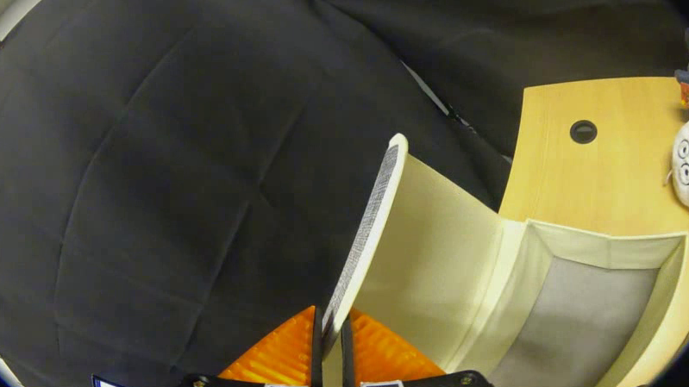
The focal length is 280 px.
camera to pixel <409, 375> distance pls 7.9 cm
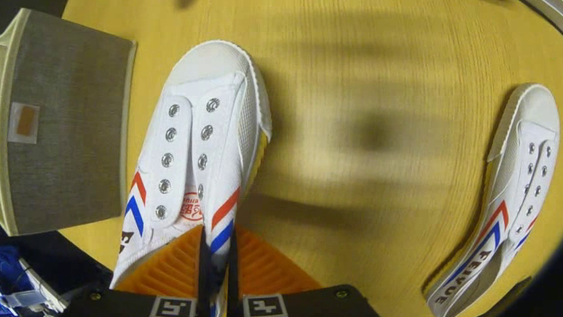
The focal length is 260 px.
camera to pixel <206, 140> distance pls 13.8 cm
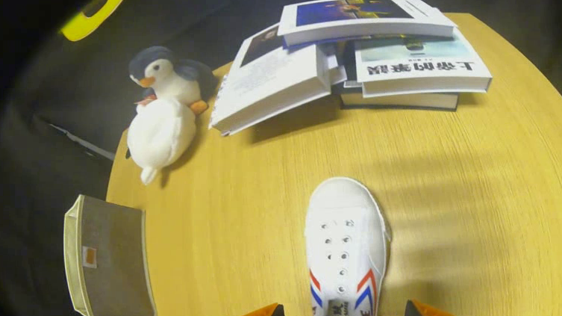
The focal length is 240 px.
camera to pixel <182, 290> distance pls 35.5 cm
